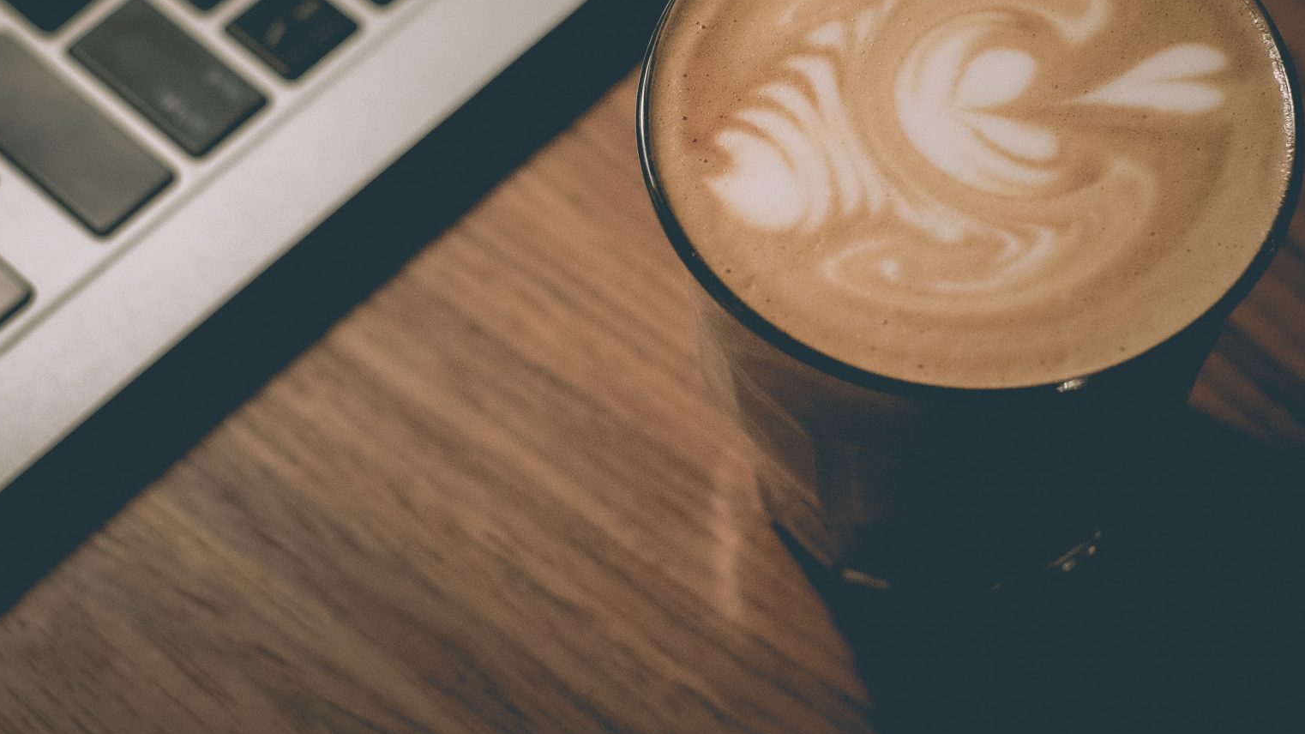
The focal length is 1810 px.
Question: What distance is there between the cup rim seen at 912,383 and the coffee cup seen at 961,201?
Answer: 3.9 centimeters

